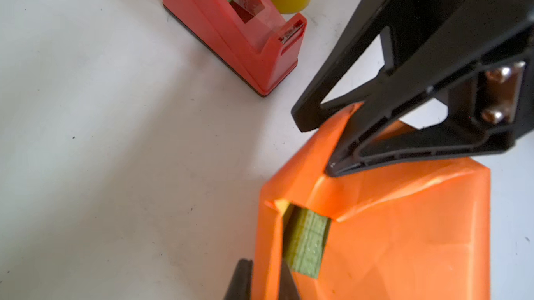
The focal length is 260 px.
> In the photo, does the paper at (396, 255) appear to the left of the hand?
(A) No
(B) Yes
A
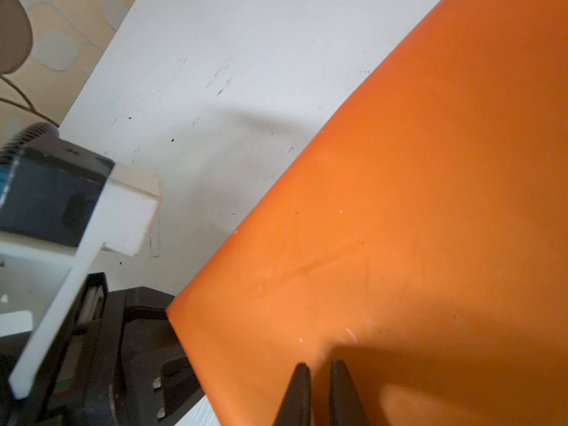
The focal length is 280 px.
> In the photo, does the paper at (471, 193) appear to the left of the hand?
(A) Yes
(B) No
B
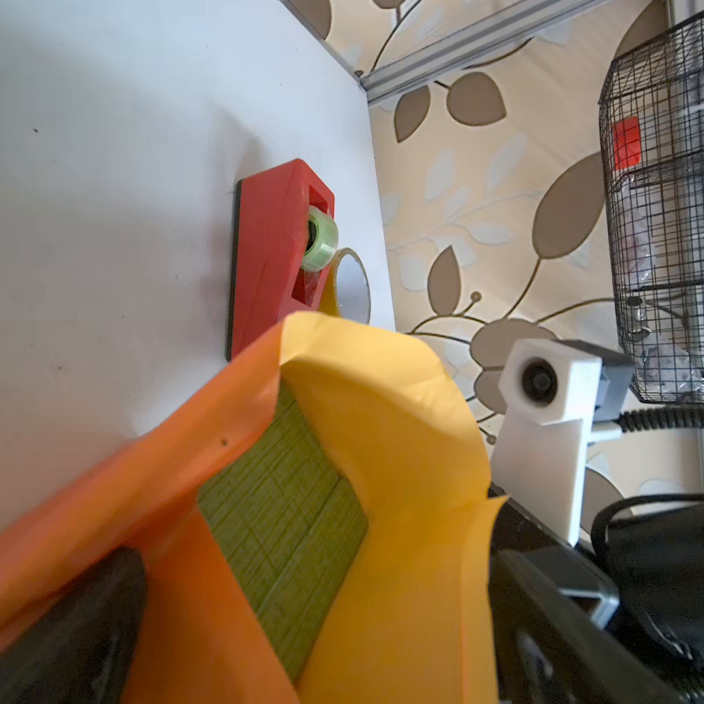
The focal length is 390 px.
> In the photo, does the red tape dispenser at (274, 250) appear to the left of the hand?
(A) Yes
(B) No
A
